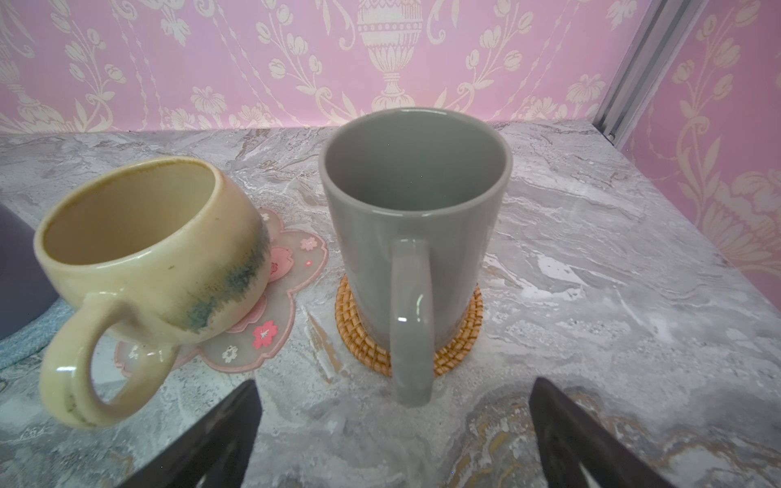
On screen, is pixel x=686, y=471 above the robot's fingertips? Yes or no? No.
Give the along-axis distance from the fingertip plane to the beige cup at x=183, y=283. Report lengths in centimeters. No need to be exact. Approximately 5 cm.
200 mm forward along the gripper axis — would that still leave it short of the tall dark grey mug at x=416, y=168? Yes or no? No
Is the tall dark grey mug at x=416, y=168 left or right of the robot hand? Hmm, right.
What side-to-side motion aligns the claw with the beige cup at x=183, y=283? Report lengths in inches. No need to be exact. I'd say 4 in left.
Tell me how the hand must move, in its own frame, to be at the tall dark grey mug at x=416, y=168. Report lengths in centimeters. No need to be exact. Go 2 cm right, 5 cm up and 10 cm forward.
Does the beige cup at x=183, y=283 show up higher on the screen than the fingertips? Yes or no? Yes.
